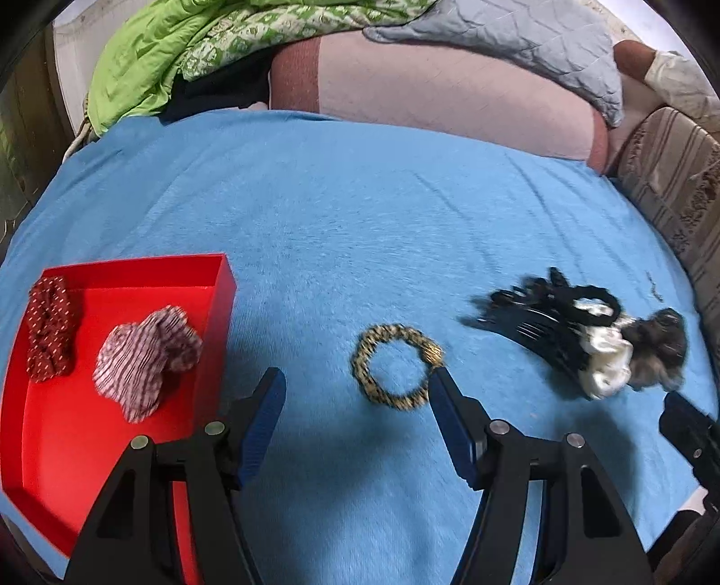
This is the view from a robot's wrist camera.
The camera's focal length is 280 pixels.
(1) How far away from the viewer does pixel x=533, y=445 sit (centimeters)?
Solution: 6.4 cm
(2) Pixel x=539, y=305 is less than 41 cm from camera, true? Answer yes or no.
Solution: yes
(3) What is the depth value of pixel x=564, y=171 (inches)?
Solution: 15.5 in
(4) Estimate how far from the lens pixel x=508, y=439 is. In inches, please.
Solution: 2.6 in
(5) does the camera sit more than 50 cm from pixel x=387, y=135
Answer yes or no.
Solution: no
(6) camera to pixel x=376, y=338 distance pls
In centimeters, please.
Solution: 18.0 cm
